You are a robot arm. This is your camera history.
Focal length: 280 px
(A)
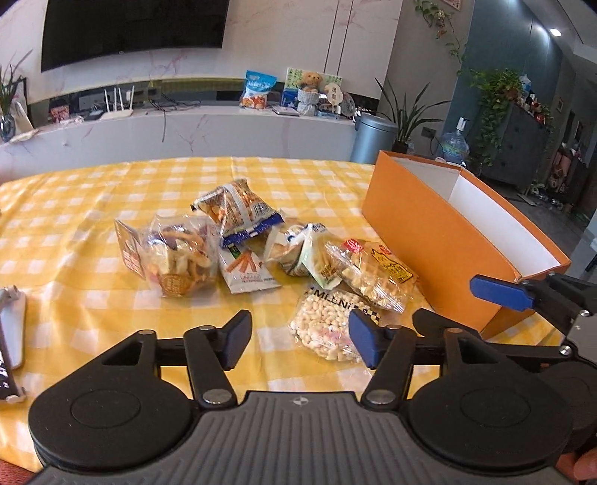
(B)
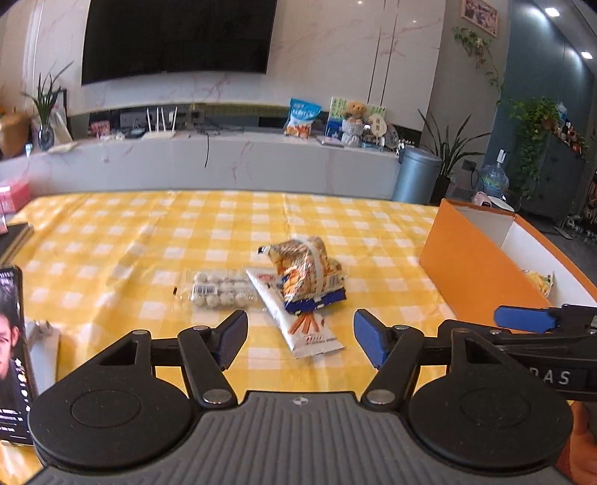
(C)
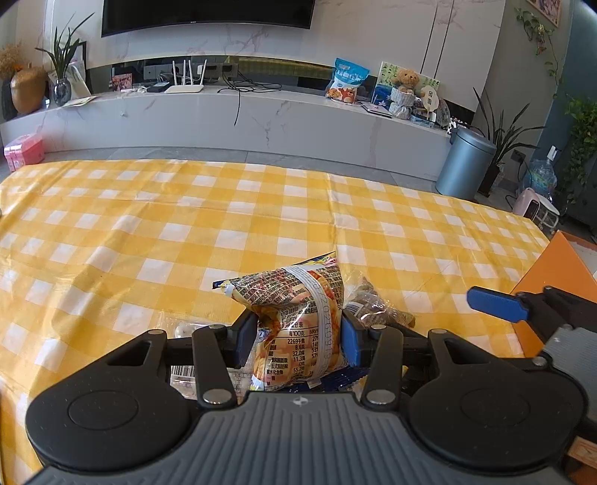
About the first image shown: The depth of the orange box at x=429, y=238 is three hundred fifteen millimetres.
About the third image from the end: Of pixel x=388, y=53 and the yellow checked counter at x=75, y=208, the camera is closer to the yellow checked counter at x=75, y=208.
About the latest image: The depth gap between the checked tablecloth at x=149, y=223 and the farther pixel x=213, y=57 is nine hundred thirty-five millimetres.
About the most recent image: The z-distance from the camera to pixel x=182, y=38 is one thousand one hundred six millimetres.
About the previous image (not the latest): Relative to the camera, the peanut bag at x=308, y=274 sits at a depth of two hundred eighty-five millimetres.
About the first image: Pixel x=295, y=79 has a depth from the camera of one thousand five hundred thirty-six millimetres.
